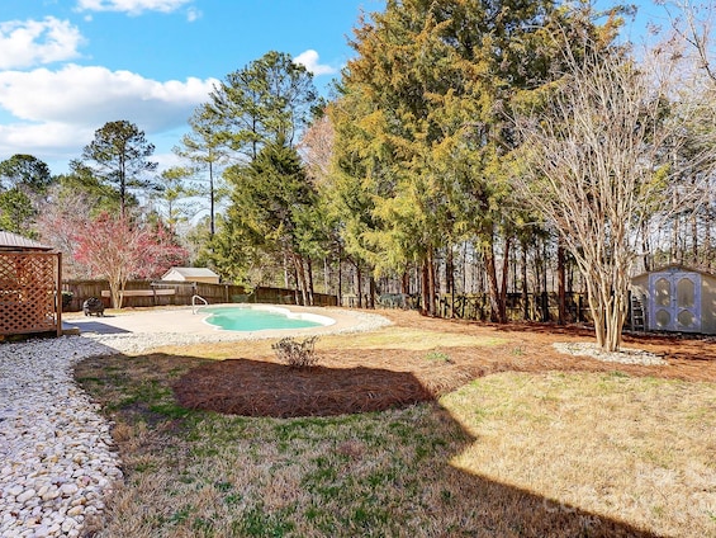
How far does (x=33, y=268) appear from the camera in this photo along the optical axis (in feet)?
31.7

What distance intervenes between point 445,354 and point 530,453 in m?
3.60

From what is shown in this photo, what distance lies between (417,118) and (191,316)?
1017cm

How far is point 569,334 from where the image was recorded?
32.0ft

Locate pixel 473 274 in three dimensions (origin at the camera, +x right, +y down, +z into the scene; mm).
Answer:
(5936, 297, 21753)

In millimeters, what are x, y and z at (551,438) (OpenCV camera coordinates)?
(1662, 1451, 3618)

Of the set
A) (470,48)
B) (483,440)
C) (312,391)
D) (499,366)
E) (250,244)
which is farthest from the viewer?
(250,244)

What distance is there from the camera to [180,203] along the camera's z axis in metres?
26.4

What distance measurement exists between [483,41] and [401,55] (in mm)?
2597

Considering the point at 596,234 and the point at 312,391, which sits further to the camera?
the point at 596,234

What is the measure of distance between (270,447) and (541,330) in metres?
8.63

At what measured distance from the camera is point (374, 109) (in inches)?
535

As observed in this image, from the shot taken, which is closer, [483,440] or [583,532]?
[583,532]

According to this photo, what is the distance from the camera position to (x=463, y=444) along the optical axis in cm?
360

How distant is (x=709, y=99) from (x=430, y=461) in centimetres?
1056

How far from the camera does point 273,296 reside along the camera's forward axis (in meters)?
23.6

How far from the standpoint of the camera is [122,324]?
12.5 metres

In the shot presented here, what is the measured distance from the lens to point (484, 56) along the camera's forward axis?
1097 cm

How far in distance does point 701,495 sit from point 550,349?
481 cm

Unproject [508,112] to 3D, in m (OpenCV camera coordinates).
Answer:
(3.84, -3.99, 10.77)

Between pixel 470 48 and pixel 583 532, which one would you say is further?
pixel 470 48

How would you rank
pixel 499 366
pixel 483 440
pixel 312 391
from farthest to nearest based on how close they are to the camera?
pixel 499 366 → pixel 312 391 → pixel 483 440

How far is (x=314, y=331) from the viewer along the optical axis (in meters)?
10.5
